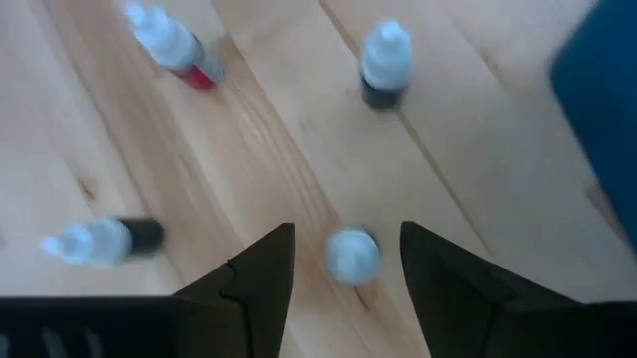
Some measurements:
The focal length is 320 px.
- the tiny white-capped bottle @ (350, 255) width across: 17 millimetres.
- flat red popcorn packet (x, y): No flat red popcorn packet in view.
